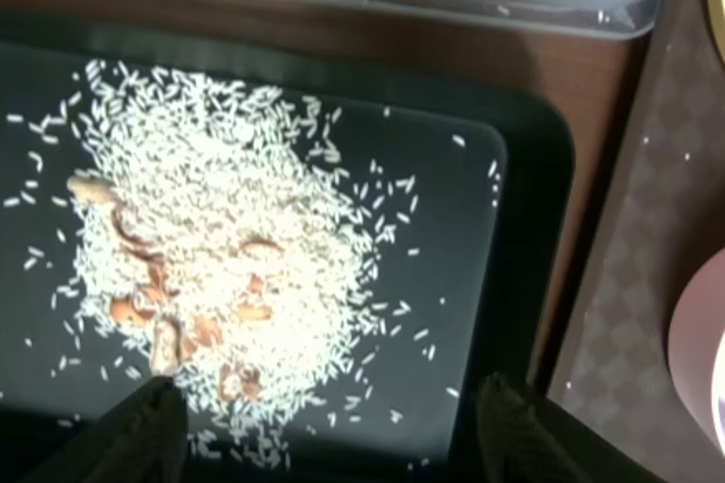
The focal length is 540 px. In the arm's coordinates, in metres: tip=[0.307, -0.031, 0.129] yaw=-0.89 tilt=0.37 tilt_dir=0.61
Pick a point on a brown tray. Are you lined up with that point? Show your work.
Brown tray: pixel (714, 181)
Spot straight below the gripper: (314, 269)
Offset right in the image: about 0.171 m
Offset up in the image: about 0.038 m
Image right, in the arm's axes = (cos(yaw), sin(yaw)) = (cos(-0.89), sin(-0.89)) = (0.629, -0.777)
Image up, in the arm's axes = (-sin(yaw), cos(yaw)) = (0.777, 0.629)
Move = offset right * image right + offset up * image up = 0.171 * (0.629, -0.777) + 0.038 * (0.777, 0.629) = (0.137, -0.109) m
New position = tip + move = (0.307, -0.031) + (0.137, -0.109) = (0.444, -0.140) m
Distance to move = sqrt(0.137^2 + (-0.109)^2) = 0.175 m
Lined up (within 0.02 m)? 0.175 >= 0.02, so no
